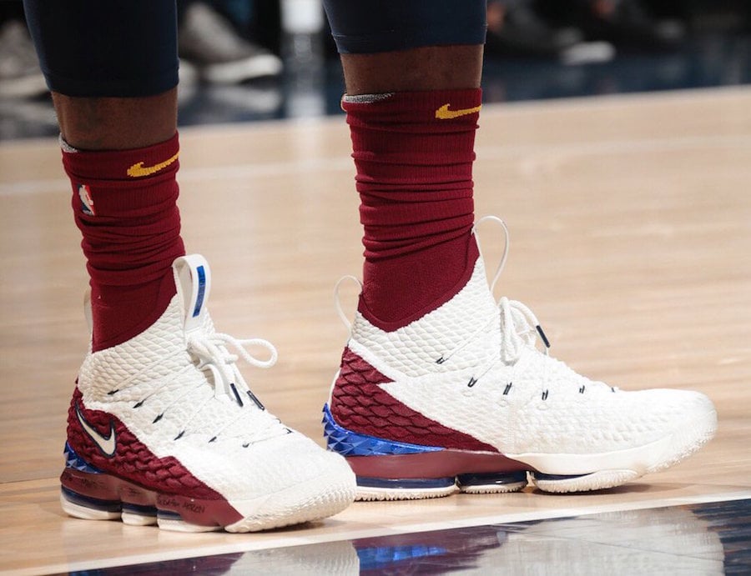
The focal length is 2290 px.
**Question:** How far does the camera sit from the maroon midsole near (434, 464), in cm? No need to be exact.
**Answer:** 198 cm

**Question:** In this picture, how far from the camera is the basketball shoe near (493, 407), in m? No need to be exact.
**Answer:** 1.97 m

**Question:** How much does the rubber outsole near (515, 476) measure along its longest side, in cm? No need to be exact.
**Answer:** 31 cm

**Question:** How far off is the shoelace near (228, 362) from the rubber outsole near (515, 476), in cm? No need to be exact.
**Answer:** 27 cm

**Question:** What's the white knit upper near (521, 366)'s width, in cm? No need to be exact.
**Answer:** 12 cm

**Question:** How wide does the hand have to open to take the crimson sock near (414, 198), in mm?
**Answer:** 96 mm

